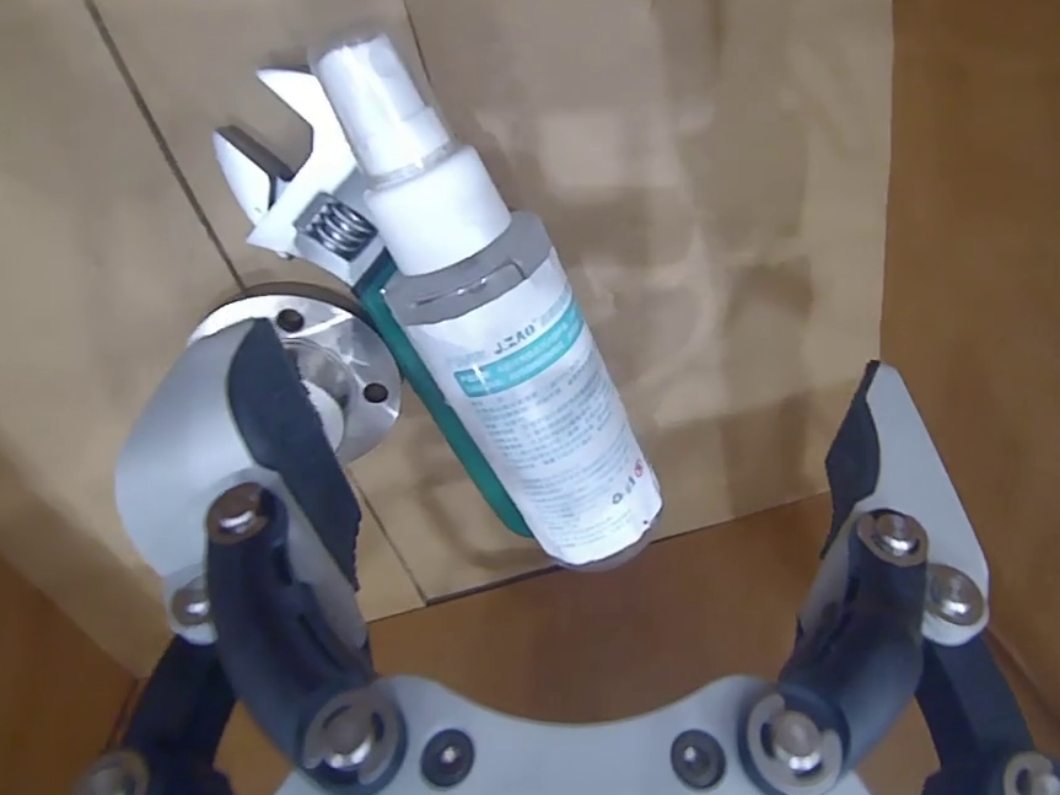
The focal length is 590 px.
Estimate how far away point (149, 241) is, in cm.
13.4
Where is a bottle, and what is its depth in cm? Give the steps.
Location: (483, 295)
Edges: (407, 335), (559, 265)
Span in the image = sqrt((559 - 407)^2 + (335 - 265)^2) = 167 px
Real span: about 3.5 cm
Depth = focal length * real span / span in the image = 590 * 3.5 / 167 = 12.4 cm
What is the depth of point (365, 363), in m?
0.161
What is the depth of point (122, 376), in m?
0.146
